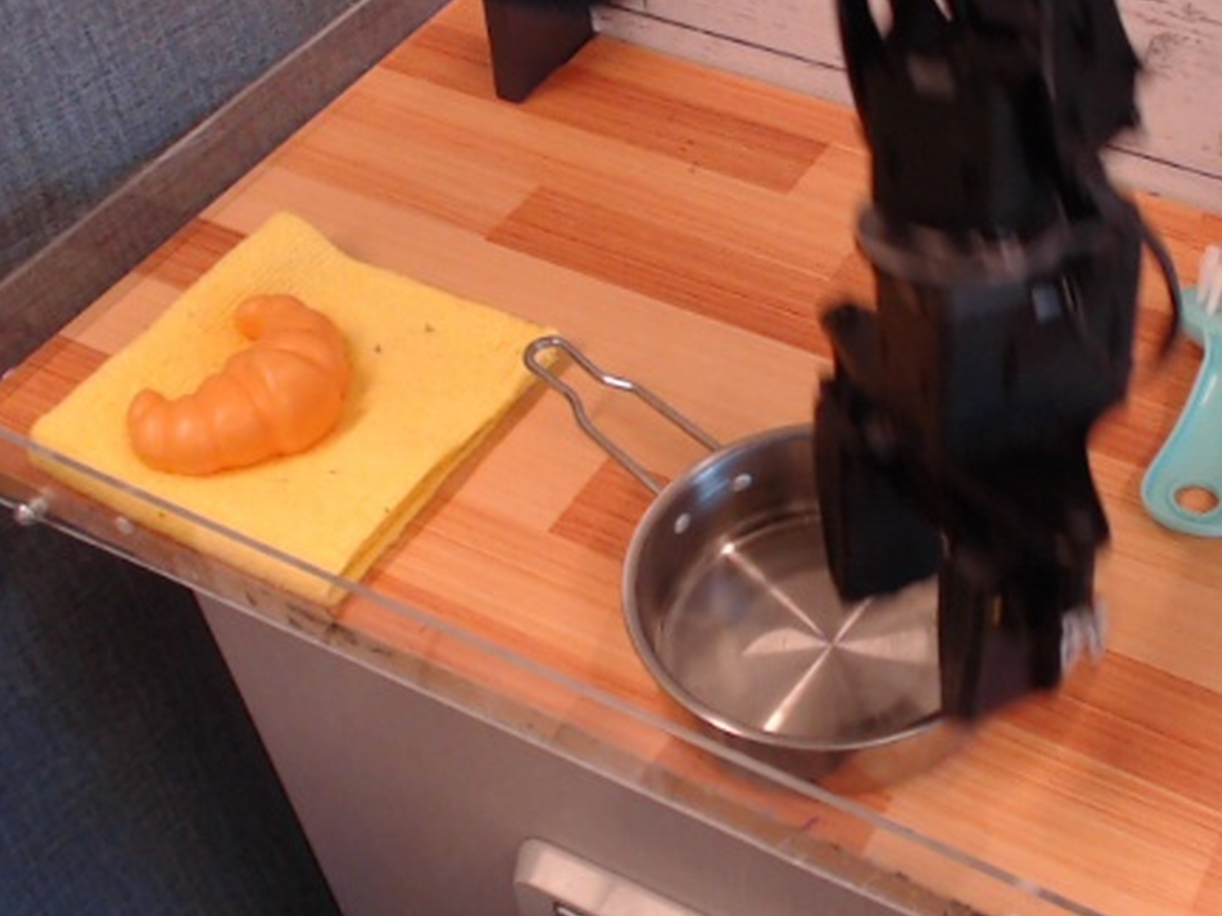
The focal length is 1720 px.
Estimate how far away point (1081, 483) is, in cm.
33.4
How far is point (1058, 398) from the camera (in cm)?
34.8
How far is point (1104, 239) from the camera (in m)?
0.332
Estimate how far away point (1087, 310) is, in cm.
33.9
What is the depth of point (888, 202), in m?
0.324
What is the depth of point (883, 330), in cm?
35.0
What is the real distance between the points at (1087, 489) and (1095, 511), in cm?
0.7
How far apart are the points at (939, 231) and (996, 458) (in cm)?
4.9
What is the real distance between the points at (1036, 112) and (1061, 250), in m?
0.030
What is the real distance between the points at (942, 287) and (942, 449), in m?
0.039
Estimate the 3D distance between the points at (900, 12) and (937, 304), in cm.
5.6
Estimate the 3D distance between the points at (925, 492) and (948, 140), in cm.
8.9
